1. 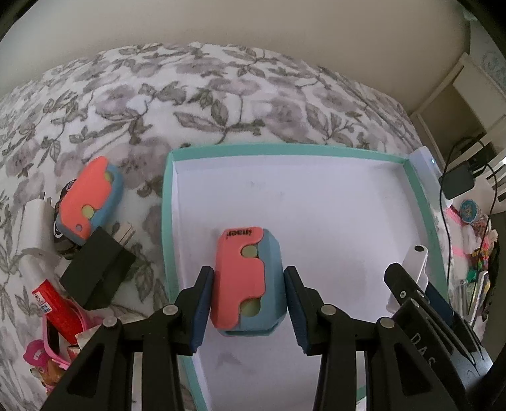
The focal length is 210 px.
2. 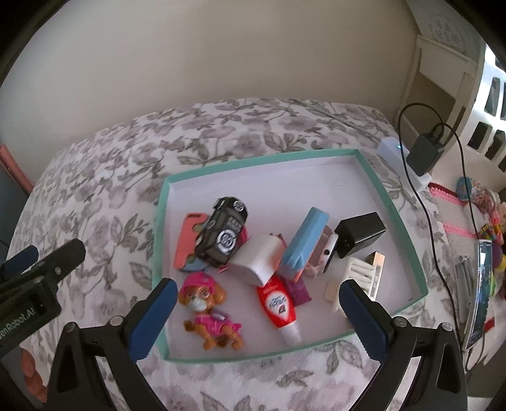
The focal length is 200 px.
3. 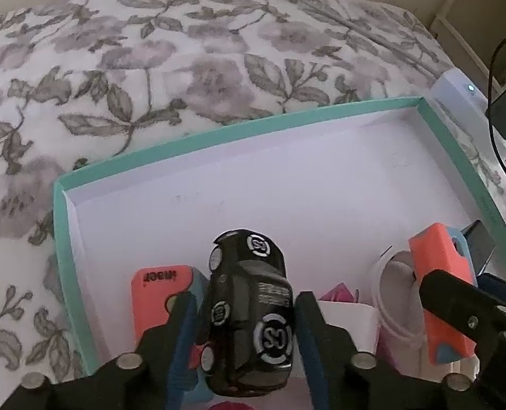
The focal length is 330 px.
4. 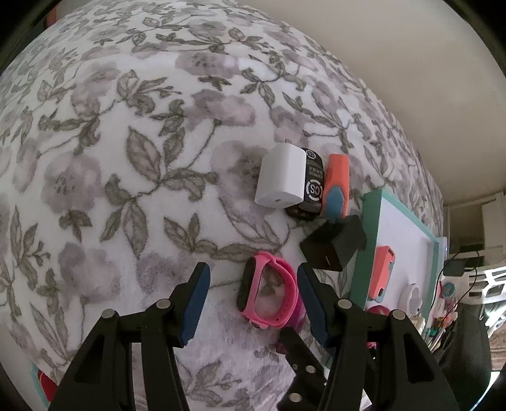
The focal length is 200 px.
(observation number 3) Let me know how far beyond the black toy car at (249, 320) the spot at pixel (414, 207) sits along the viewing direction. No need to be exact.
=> 117 mm
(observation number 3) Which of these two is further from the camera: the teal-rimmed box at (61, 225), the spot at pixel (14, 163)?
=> the spot at pixel (14, 163)
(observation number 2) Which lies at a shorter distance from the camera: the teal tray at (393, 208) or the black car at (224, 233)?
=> the black car
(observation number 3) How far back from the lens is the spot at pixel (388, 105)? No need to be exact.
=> 239 mm
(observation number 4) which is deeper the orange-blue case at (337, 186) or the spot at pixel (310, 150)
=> the spot at pixel (310, 150)
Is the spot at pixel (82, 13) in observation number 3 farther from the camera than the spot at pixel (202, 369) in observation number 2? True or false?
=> true
